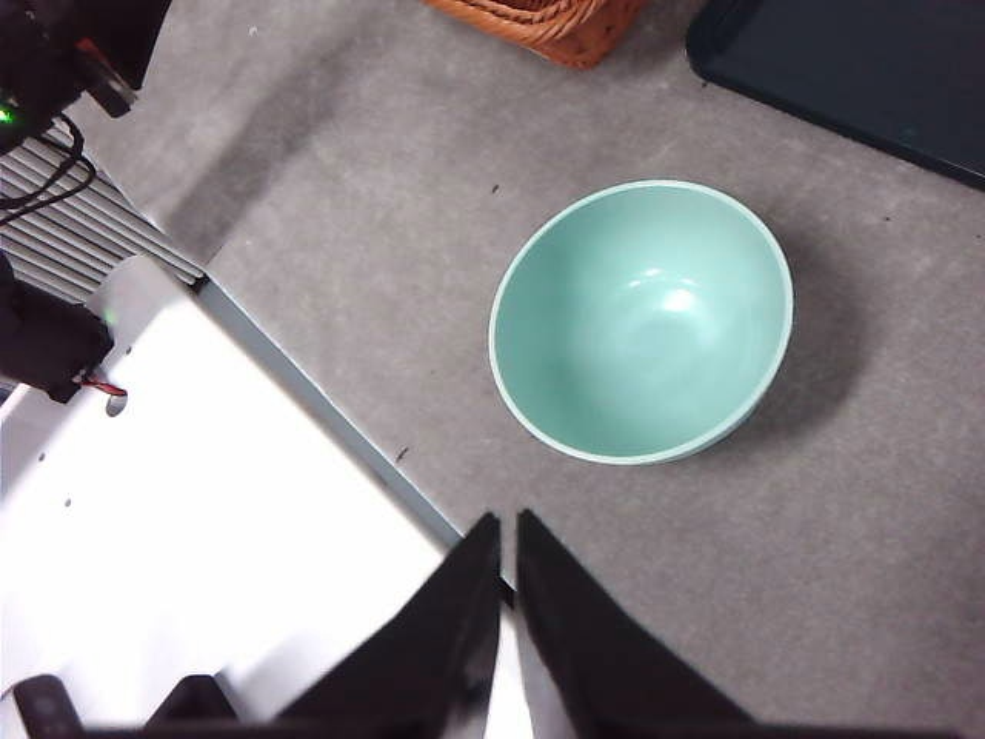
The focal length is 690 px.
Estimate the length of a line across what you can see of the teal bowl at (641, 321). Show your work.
Real size ≈ 12.1 cm
Edge pixels: (490, 322), (793, 322)
Apparent size = 793 − 490 = 303 px
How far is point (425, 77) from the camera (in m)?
0.445
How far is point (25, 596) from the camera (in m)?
0.438
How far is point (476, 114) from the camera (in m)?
0.416
